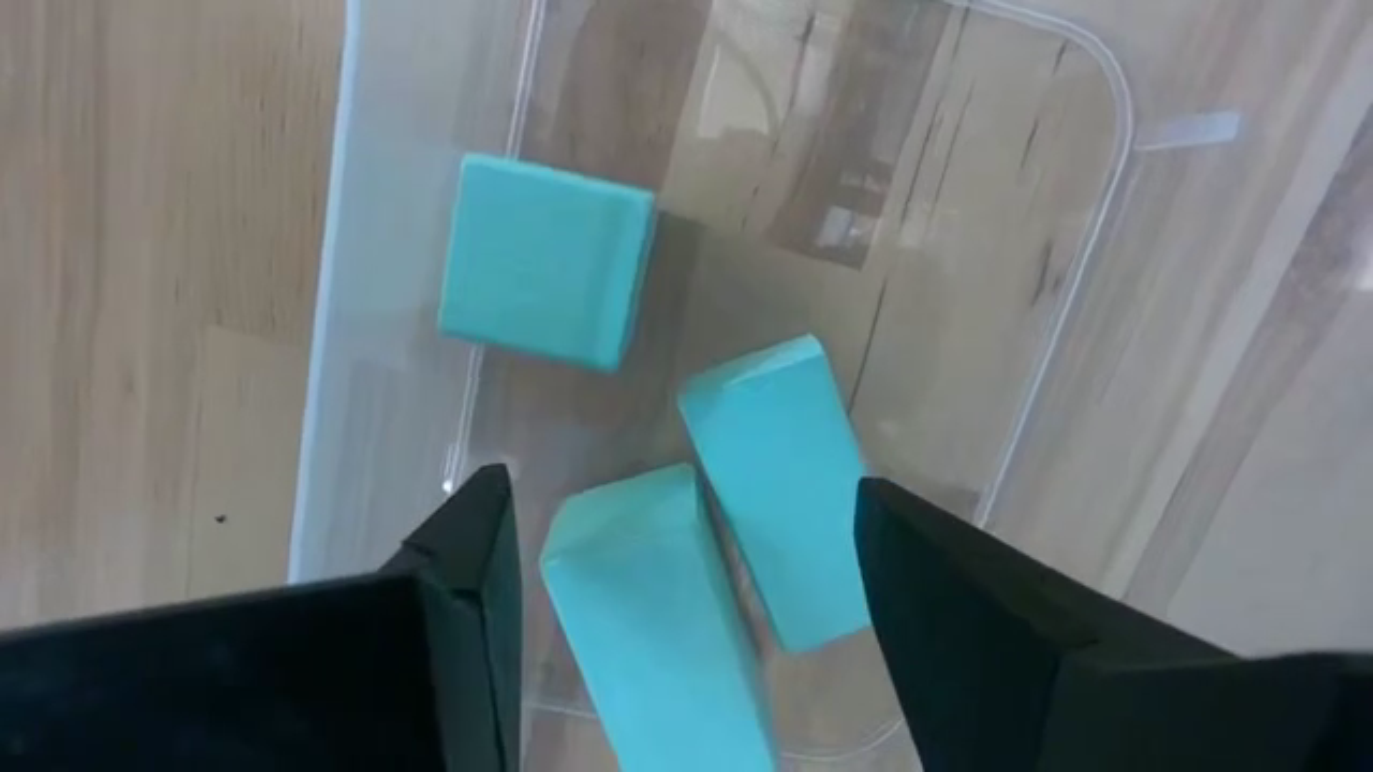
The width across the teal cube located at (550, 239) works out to 30mm.
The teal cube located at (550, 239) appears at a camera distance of 108mm.
